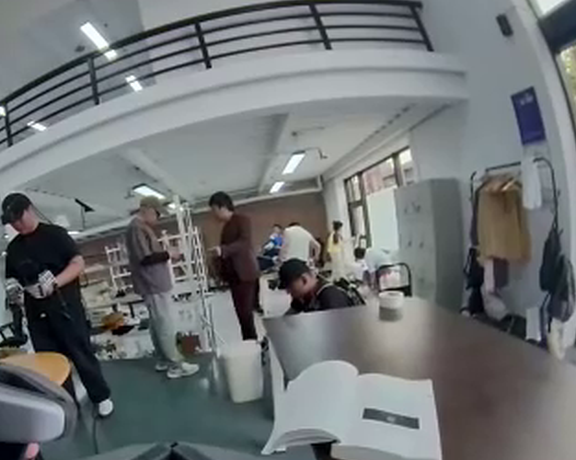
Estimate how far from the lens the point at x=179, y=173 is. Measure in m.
Roughly 5.115 metres.
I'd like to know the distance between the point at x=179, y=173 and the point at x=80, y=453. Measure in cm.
approx 486.2 centimetres
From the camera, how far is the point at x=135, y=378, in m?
Close to 2.187 metres.
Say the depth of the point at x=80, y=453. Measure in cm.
Looks like 103.0 centimetres.
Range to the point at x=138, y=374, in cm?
Roughly 226.8 centimetres.
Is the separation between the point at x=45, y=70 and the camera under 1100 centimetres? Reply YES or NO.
YES
